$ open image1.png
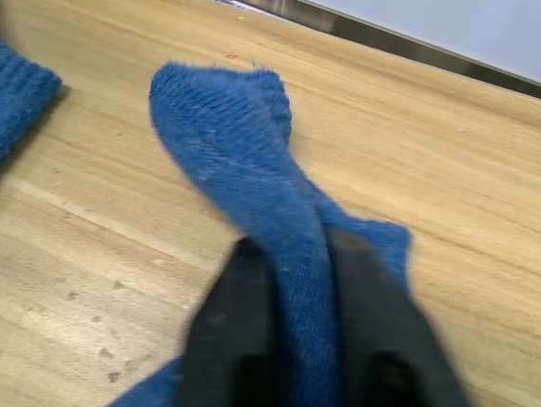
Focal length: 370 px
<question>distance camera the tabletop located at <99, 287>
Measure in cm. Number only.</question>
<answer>10.9</answer>
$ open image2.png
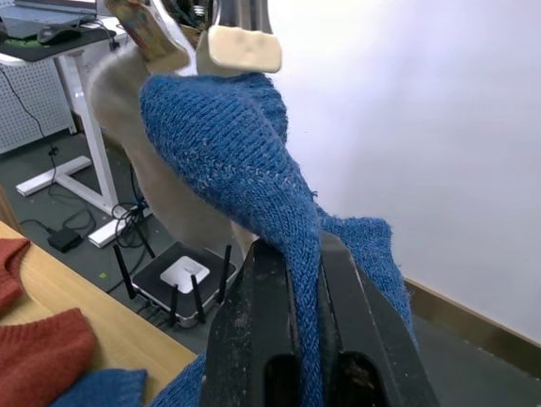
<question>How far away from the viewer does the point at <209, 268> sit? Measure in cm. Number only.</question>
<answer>112.2</answer>
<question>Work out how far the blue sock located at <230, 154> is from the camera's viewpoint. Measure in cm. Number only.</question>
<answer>8.2</answer>
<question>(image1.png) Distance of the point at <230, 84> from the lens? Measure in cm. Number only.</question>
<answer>10.2</answer>
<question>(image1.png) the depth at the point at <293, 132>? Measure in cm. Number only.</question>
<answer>13.9</answer>
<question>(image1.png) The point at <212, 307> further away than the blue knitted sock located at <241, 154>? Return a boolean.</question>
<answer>False</answer>
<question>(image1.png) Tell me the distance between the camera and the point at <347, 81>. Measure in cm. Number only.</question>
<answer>15.2</answer>
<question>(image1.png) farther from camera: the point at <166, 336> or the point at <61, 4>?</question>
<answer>point at <61, 4></answer>
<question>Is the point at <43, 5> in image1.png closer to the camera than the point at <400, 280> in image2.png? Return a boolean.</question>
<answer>False</answer>
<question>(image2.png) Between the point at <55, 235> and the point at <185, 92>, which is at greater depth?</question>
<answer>point at <55, 235></answer>
